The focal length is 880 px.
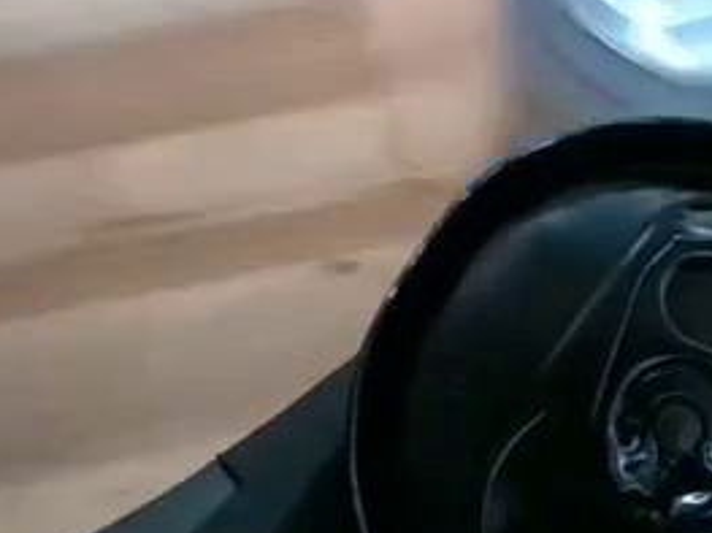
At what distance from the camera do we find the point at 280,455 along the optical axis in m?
0.079

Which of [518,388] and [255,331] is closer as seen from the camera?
[518,388]

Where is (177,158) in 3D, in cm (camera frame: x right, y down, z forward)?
(-4.9, -3.1, 26.8)

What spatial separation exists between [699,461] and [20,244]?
0.770 ft

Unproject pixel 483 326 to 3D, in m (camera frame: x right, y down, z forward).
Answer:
(0.011, 0.005, 0.078)

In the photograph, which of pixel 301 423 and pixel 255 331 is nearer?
pixel 301 423

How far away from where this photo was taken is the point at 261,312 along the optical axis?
10.16 inches

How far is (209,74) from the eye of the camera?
0.270 m

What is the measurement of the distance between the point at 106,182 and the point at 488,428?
213mm

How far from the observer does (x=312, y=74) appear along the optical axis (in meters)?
0.266

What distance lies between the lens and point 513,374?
75 millimetres

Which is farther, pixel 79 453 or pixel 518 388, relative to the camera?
pixel 79 453

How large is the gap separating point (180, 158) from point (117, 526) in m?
0.205

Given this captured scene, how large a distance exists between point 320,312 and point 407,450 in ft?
0.582

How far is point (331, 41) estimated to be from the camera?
0.874 ft

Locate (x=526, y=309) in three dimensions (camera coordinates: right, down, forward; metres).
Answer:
(0.015, 0.004, 0.076)

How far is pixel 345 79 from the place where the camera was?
10.40 inches

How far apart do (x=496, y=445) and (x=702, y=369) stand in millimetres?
19

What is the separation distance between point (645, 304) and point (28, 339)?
0.736ft

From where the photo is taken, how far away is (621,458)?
0.069 m

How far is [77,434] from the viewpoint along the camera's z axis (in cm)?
26.0
